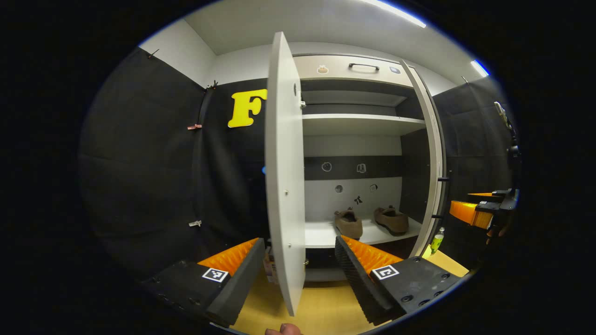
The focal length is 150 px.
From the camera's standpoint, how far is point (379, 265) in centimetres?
7.3

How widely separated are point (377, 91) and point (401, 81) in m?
0.126

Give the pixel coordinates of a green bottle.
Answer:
[436, 240]

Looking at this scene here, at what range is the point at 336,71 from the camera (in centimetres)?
39.7

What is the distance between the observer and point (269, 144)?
0.164 m

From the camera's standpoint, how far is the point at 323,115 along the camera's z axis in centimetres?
43.8

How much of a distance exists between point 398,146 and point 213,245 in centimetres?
136.7

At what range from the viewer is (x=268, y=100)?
0.545 ft

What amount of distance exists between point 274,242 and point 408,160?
2.267 ft

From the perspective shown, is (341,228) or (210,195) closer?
(341,228)

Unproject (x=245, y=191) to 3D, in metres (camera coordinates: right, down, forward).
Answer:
(-0.347, 0.165, 0.929)

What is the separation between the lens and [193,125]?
0.816 meters

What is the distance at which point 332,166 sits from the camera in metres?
0.674

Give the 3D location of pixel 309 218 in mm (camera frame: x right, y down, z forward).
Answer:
(56, 266, 675)

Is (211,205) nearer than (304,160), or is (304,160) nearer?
(304,160)

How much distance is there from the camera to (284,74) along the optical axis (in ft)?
0.669

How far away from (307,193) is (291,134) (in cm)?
48.5

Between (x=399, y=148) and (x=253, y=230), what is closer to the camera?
(x=399, y=148)
